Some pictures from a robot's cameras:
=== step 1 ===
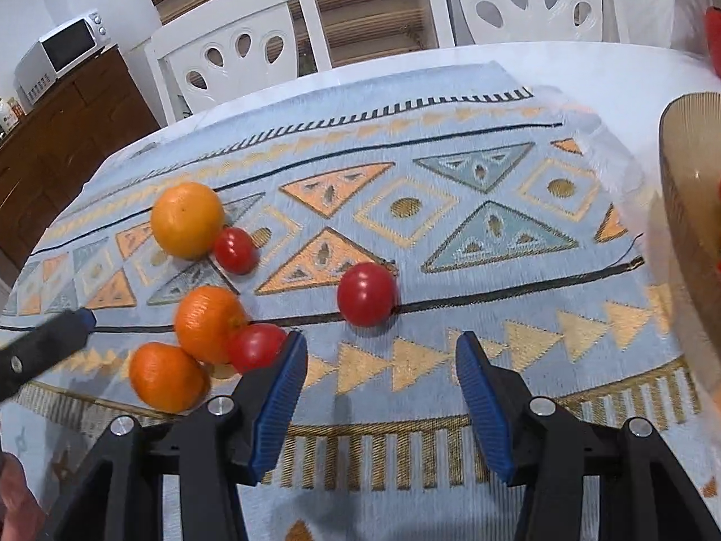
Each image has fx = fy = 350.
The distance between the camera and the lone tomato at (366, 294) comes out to 160 millimeters.
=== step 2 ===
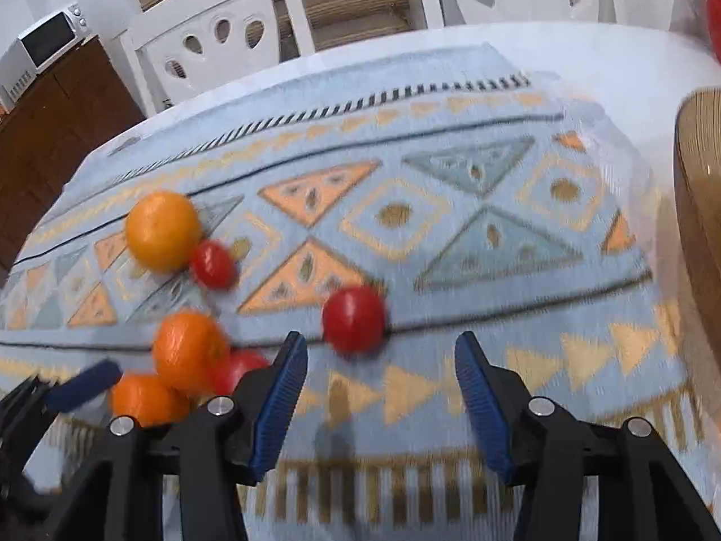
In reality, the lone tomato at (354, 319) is 30 millimeters wide.
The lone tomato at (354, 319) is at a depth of 145 millimeters.
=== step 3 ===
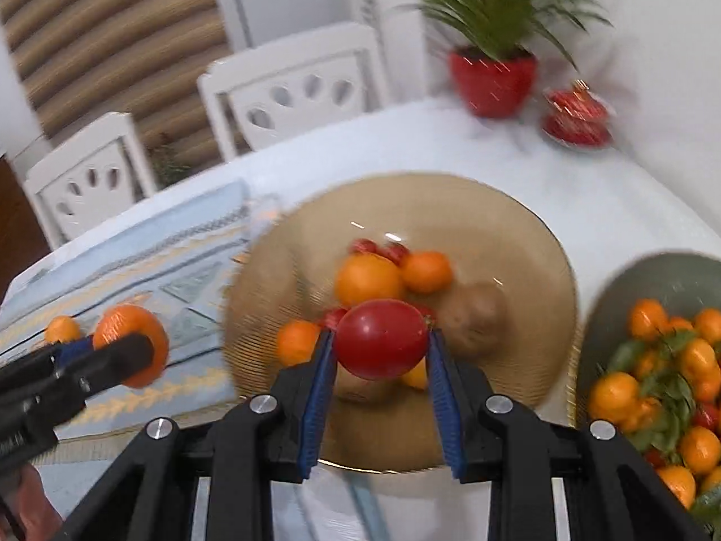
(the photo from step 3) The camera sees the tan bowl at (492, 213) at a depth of 307 millimeters.
